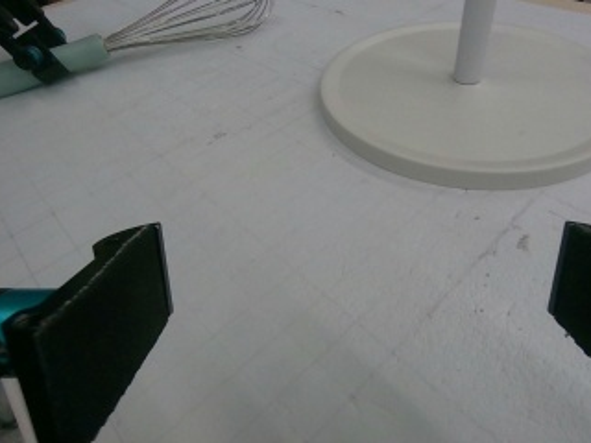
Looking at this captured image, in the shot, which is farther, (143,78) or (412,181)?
(143,78)

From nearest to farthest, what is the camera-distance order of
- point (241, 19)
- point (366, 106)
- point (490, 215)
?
point (490, 215), point (366, 106), point (241, 19)

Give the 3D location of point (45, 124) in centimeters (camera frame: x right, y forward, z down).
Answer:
(-19.3, 31.8, -7.5)

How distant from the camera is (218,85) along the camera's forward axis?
1.086 feet

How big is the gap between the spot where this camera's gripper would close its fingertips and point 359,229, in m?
0.095

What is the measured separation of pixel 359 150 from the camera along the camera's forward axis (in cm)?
24.5

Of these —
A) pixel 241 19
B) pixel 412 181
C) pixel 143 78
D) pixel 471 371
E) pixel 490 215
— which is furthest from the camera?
pixel 241 19

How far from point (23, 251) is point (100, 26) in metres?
0.338

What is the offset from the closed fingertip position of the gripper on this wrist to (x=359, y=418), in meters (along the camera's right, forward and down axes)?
(0.009, 0.032, 0.065)

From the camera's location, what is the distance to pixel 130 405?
0.157 meters

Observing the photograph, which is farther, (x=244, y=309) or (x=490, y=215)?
(x=490, y=215)

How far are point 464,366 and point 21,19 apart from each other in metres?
0.419

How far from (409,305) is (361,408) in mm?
49

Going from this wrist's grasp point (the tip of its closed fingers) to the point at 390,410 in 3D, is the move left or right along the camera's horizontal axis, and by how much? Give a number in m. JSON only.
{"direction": "right", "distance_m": 0.020}

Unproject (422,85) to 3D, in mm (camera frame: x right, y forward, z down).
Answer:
(89, 276, -95)

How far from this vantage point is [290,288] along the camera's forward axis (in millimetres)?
186

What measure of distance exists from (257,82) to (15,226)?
0.197m

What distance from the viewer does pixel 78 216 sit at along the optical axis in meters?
0.238

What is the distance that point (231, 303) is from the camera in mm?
184

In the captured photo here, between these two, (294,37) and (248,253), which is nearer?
(248,253)

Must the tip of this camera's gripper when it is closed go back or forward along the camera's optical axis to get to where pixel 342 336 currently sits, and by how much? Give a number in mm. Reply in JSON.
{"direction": "forward", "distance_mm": 54}

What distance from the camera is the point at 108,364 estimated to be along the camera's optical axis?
0.229 ft

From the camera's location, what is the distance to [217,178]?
248mm

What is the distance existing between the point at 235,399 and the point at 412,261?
99 millimetres

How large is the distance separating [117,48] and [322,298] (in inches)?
13.11

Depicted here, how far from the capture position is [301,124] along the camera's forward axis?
0.278 metres

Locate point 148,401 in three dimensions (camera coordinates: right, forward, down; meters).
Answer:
(-0.057, 0.158, 0.070)
